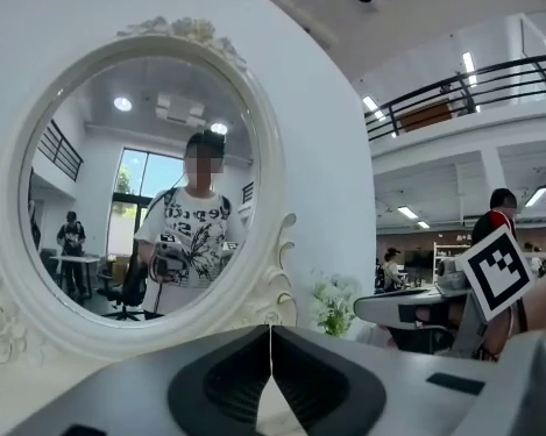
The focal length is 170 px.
Input: The spot at x=186, y=127 nearer to the lens than the spot at x=312, y=377?
[A] No [B] Yes
Output: [A] No
Input: Is the spot at x=335, y=178 set back farther from the camera than the spot at x=321, y=224?
[A] Yes [B] No
Output: [A] Yes
Input: Estimate how far from the lens the spot at x=384, y=140 is.
[A] 1.183 m [B] 2.516 m [C] 0.556 m
Output: [B] 2.516 m
Input: What's the range from the camera to the spot at x=206, y=362?
[A] 0.030 m [B] 0.055 m
Output: [B] 0.055 m
Input: Give the depth of the spot at x=422, y=169 relative to the camera.
[A] 0.290 m [B] 1.174 m [C] 2.363 m [D] 0.583 m
Output: [C] 2.363 m
